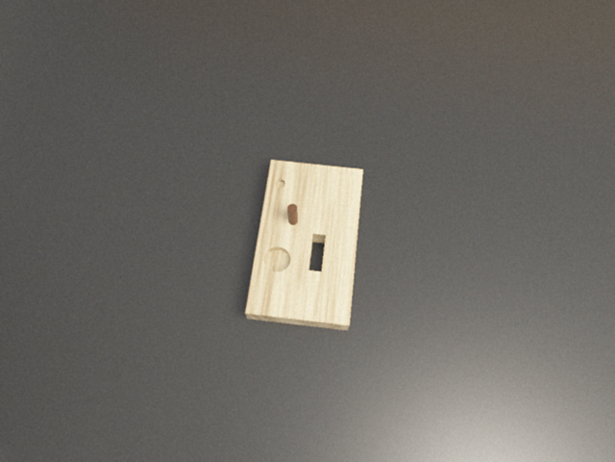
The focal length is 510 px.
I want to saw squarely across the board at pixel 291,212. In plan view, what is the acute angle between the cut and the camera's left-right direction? 6°.
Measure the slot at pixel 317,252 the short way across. 0.8 centimeters.
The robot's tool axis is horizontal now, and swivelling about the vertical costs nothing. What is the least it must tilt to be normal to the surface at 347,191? 90°.
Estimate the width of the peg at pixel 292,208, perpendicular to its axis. 0.6 centimeters.
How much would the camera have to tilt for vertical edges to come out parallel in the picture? 67°.
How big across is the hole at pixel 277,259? 1.6 centimeters.
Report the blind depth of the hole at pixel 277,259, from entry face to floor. 0.6 centimeters.
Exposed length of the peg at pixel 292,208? 1.8 centimeters.
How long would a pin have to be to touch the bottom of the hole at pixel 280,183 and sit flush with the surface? 0.3 centimeters.
